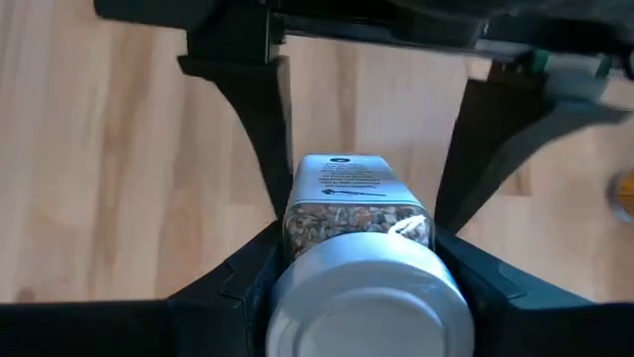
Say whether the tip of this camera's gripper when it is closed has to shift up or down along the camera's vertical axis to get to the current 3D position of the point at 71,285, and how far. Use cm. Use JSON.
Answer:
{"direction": "down", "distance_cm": 5.1}

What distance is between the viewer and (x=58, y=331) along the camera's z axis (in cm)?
3.5

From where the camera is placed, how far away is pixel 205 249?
217mm

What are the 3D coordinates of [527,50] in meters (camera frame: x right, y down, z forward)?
(0.070, -0.044, 0.109)

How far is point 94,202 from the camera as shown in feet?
0.706

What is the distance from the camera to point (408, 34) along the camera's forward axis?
0.340 feet

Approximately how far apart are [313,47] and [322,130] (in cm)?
6.3

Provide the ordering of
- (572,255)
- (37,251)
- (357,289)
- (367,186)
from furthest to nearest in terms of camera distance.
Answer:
(572,255) > (37,251) > (367,186) > (357,289)

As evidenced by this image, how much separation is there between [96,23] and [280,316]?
0.867 ft

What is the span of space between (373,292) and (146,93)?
227 millimetres

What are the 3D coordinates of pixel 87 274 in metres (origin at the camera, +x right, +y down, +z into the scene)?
(-0.156, 0.063, 0.210)

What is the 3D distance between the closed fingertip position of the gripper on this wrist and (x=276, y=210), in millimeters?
38

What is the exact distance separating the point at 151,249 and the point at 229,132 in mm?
95

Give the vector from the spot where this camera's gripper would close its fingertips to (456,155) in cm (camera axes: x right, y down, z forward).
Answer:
(4.8, -2.9, 3.2)

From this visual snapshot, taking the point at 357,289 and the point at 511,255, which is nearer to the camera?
the point at 357,289

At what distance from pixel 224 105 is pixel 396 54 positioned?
132mm

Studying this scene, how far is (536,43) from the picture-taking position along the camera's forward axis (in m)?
0.108

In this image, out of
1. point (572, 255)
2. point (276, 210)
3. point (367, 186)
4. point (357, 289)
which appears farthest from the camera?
point (572, 255)

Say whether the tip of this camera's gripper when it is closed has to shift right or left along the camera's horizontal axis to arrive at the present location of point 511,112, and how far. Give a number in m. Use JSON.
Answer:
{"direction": "right", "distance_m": 0.056}

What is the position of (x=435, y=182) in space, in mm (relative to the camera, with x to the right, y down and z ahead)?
(81, 3, 230)

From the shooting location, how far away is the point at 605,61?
4.06 inches

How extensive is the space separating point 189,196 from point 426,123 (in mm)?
176

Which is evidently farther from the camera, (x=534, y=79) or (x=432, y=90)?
(x=432, y=90)

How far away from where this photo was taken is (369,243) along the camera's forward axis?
0.226ft

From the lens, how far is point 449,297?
0.207 ft

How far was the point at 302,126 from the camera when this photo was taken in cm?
22.9

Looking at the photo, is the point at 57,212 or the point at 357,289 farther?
the point at 57,212
